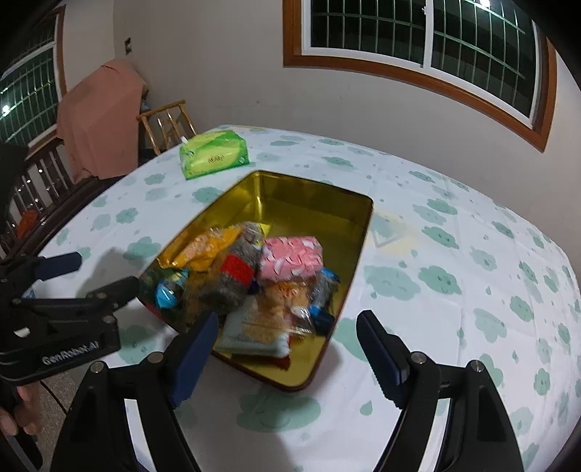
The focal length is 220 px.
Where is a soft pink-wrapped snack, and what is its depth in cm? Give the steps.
Location: (287, 257)
Edges: (261, 259), (322, 258)
Size in pixels = sqrt((322 - 261)^2 + (259 - 258)^2) = 61 px
Real size ≈ 4.5 cm
Distance = focal length * real size / size in pixels = 220 * 4.5 / 61 = 16.2 cm
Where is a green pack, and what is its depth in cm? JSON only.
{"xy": [214, 151], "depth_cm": 38.2}
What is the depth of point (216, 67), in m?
1.08
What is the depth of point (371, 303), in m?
0.21
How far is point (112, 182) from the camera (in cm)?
156.1
